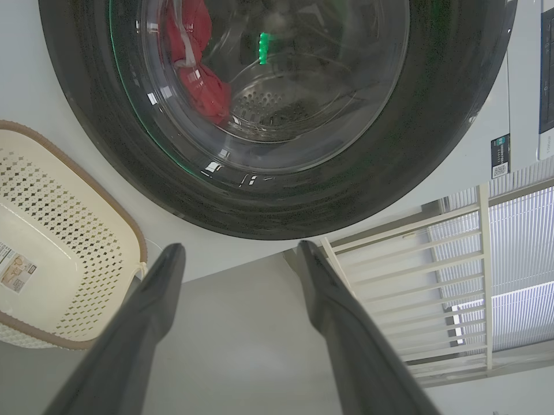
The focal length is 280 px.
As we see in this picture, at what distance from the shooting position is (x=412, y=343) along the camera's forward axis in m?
2.124

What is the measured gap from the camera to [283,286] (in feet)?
4.814

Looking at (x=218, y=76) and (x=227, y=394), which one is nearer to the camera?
(x=218, y=76)

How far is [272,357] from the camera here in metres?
1.047

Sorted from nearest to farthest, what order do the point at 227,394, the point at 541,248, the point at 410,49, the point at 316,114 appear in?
the point at 410,49
the point at 316,114
the point at 227,394
the point at 541,248

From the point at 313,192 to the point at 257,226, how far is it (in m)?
0.098

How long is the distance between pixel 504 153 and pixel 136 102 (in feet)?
1.659

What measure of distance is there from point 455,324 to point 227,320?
1763mm

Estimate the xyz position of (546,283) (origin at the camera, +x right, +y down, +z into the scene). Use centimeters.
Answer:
(171.3, 48.7, 185.5)

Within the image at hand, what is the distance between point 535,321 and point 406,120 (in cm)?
260.5

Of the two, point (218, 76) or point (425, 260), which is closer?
point (218, 76)

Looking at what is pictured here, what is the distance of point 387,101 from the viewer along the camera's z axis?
0.369m

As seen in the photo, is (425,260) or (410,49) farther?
(425,260)

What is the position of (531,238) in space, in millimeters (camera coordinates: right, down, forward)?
(1418, 174, 1651)

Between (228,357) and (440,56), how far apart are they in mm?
852

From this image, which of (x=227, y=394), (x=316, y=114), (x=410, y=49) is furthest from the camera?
(x=227, y=394)

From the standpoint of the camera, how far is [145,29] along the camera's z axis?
0.333m

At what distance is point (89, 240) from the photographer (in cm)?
48.3

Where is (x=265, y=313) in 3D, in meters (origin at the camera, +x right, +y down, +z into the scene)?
(-0.051, 0.444, 1.147)

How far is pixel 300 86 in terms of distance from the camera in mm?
431

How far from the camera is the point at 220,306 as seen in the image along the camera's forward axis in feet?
2.910

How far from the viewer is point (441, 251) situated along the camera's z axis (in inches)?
67.37

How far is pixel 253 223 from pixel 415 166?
232 mm
